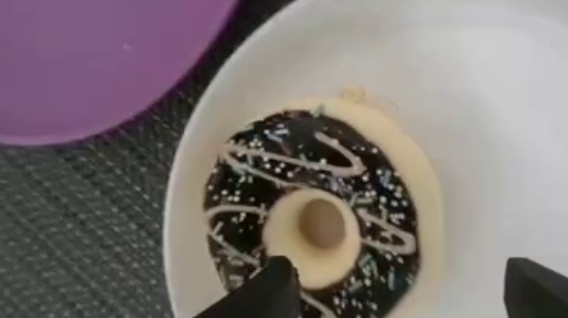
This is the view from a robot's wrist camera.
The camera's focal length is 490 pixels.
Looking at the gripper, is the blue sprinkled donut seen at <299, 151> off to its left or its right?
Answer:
left
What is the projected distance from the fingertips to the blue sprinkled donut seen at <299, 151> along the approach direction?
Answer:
approximately 4.7 cm
